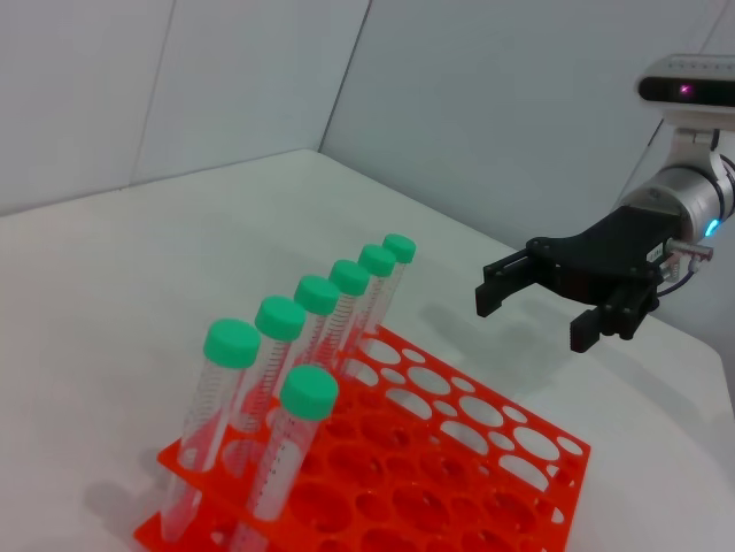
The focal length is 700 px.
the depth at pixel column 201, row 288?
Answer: Depth: 52.0 centimetres.
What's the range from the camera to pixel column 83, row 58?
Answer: 51.7 centimetres.
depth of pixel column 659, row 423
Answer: It's about 60.8 centimetres away.
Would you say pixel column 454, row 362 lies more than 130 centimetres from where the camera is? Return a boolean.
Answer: false
